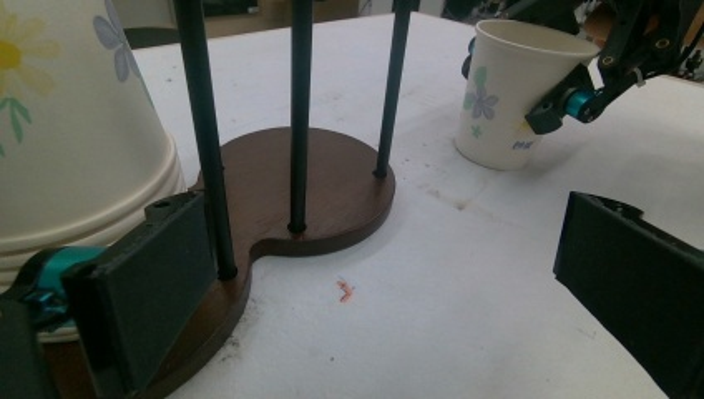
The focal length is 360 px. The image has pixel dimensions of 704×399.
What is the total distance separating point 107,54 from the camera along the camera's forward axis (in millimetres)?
93

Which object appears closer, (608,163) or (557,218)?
(557,218)

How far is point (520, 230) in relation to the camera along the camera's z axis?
0.20 meters

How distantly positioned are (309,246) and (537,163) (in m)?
0.19

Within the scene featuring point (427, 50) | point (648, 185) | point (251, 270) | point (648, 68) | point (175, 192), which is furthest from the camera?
point (427, 50)

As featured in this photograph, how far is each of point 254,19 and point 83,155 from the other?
9.097 feet

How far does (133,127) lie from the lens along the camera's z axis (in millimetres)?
104

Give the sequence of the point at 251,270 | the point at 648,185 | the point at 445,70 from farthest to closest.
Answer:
the point at 445,70 → the point at 648,185 → the point at 251,270

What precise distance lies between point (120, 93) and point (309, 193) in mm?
103

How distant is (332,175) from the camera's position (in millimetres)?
203

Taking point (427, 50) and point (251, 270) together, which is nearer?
point (251, 270)

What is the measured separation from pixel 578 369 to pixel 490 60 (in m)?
0.16

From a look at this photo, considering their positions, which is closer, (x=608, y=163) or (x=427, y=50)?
(x=608, y=163)

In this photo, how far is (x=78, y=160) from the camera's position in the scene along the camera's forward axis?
0.301 ft

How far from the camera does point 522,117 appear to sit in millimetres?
220

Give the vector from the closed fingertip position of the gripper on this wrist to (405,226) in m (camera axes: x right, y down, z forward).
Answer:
(0.019, 0.007, 0.078)

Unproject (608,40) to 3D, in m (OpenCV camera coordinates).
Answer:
(0.146, -0.090, 0.203)

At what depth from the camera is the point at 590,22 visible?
0.24 m

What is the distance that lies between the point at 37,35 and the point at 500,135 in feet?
0.74

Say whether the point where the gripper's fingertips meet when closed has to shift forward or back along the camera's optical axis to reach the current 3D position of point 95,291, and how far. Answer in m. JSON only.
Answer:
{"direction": "back", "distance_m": 0.063}

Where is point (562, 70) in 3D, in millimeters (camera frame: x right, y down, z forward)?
(116, -71, 199)

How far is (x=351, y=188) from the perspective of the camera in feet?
0.64

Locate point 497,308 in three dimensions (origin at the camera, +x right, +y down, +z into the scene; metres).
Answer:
(0.062, 0.047, 0.155)

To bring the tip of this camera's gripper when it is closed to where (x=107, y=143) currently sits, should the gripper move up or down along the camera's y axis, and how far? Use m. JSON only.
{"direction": "up", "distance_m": 0.022}

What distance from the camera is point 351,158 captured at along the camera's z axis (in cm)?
21.8

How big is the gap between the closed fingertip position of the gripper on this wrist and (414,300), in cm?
5.7

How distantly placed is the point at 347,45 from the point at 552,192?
319 millimetres
